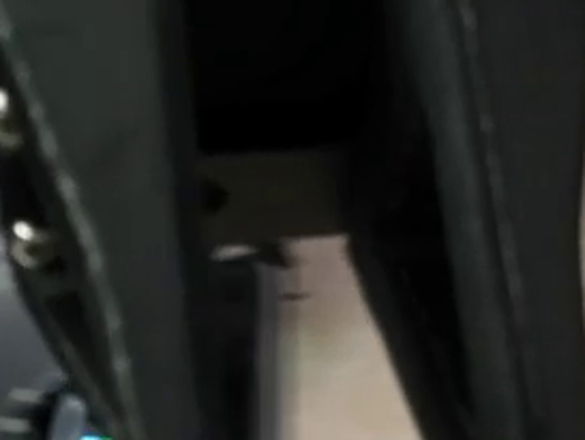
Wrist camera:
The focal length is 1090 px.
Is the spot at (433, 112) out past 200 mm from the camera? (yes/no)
no
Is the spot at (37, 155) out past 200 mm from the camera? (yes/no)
no
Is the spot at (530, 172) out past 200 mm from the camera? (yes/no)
no
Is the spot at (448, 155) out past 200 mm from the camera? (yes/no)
no
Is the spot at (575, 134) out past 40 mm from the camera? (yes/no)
yes
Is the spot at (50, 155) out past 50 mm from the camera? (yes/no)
yes
